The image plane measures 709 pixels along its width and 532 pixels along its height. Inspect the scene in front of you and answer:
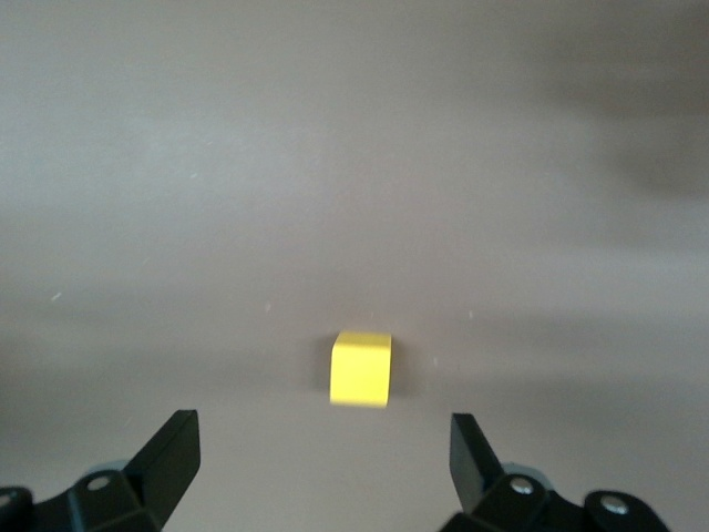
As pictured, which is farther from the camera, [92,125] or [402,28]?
[92,125]

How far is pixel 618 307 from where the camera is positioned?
38.5 centimetres

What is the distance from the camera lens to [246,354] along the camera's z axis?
1.388 feet

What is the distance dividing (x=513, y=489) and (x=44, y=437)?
52.8cm

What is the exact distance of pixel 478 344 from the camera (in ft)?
1.31

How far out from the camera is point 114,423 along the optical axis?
44.5cm

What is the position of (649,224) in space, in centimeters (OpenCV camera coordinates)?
(25.8, -3.8, 37.5)

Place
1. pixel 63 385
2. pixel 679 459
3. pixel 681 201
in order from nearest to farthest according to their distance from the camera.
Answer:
pixel 681 201
pixel 679 459
pixel 63 385

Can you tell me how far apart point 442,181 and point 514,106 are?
89 millimetres

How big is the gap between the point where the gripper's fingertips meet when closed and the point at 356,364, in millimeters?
198

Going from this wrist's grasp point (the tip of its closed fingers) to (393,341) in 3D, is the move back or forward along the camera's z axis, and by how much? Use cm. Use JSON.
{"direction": "forward", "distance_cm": 24.4}

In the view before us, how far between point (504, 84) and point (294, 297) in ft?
0.89

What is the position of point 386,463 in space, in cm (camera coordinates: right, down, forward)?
(2.8, 19.4, 42.2)

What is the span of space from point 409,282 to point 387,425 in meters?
0.14

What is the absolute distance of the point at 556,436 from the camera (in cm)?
40.2

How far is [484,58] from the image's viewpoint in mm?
373

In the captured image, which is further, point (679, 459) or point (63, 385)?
point (63, 385)

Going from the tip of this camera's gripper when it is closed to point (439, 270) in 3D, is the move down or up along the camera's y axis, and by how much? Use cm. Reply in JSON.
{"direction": "up", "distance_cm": 5.7}

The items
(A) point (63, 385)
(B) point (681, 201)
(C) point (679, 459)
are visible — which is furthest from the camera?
(A) point (63, 385)

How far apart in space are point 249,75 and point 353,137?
113mm

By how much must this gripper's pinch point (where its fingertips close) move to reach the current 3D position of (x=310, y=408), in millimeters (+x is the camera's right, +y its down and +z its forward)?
(-35, 79, 259)

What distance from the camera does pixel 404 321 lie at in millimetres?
405

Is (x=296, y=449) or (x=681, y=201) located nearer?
(x=681, y=201)

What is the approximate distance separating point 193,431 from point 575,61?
0.40m

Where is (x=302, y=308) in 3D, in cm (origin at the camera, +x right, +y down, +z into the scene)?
(-5.2, 3.9, 41.3)

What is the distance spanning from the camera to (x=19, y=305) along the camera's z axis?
1.445 ft

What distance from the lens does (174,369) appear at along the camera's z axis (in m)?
0.43
